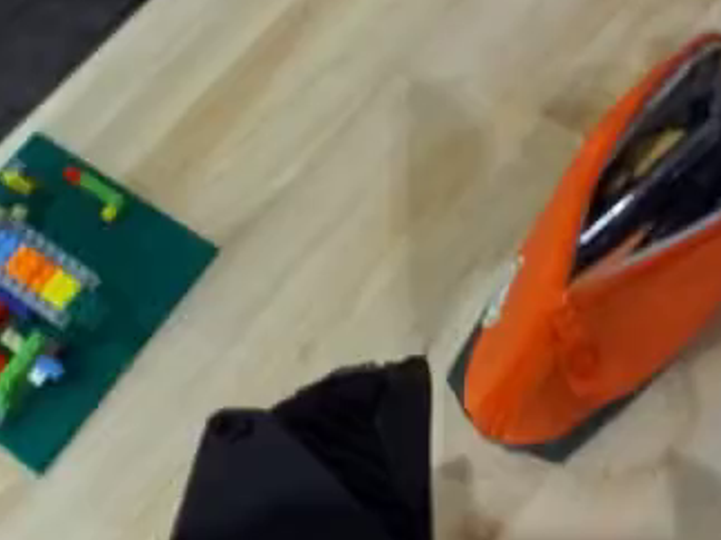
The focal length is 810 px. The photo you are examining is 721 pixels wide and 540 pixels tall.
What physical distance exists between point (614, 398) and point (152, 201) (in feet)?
0.994

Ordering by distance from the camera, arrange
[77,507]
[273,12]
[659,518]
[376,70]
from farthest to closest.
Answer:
[273,12] → [376,70] → [77,507] → [659,518]

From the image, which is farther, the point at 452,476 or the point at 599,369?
the point at 452,476

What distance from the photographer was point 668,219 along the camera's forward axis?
1.348 ft

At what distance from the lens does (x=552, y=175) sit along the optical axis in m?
0.477

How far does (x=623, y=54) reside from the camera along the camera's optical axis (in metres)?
0.500

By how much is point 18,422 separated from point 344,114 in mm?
264

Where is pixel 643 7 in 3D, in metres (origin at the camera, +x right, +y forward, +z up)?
(0.180, 0.511, 0.166)

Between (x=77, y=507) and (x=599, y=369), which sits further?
(x=77, y=507)

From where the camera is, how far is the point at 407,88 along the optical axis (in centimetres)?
52.0

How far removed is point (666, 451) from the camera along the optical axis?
402 mm

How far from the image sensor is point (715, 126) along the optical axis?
0.424m

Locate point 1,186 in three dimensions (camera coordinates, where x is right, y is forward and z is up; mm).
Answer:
(-223, 534, 51)

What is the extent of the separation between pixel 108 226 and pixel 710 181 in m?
0.352

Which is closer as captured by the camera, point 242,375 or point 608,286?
point 608,286

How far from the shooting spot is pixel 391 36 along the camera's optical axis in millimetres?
538

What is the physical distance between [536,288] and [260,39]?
29.7 centimetres

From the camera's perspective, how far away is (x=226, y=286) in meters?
0.489

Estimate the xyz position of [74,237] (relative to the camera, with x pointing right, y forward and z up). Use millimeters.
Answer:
(-173, 517, 19)

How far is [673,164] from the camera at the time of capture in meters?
0.421

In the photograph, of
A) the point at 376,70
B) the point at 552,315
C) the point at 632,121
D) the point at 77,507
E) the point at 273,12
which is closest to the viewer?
the point at 552,315

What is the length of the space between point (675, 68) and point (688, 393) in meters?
0.166

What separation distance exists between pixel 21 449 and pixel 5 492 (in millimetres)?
24
